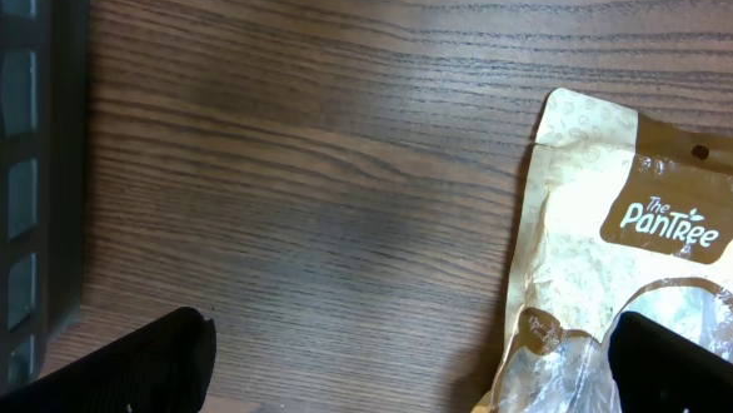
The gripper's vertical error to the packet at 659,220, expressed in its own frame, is 0.026 meters down.
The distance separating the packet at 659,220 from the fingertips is 0.159 meters.
